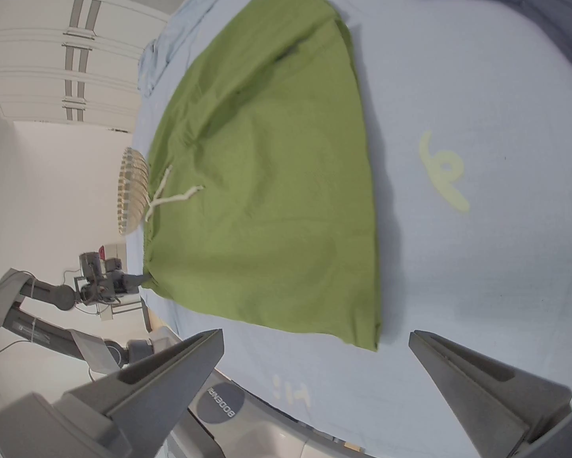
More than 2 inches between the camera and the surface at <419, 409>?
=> yes
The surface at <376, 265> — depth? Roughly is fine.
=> 5 inches
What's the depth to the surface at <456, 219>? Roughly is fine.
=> 3 inches
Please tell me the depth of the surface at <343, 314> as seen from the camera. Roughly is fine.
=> 5 inches
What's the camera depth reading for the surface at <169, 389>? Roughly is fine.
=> 2 inches
